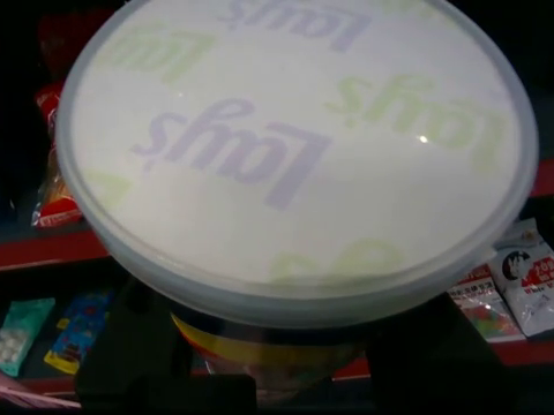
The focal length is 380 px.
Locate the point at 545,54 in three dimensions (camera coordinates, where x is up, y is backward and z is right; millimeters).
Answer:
(216, -568, 376)

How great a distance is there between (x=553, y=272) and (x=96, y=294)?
99.5cm

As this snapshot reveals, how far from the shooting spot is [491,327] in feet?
2.37

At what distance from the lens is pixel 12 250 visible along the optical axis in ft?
1.69

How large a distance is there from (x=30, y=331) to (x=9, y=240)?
18.64 inches

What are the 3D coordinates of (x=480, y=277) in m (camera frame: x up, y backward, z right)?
(-0.136, -0.762, 0.393)

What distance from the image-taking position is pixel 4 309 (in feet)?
3.13

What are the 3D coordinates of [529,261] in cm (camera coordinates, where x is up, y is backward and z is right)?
(-10.6, -78.0, 49.3)

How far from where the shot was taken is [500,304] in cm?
74.3

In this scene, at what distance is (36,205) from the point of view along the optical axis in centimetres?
53.1

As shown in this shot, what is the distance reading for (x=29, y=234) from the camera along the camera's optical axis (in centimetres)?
52.0

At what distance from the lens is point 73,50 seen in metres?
0.61

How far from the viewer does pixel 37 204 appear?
52.9cm

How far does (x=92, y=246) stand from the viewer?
495 mm

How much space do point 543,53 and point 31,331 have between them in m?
1.14
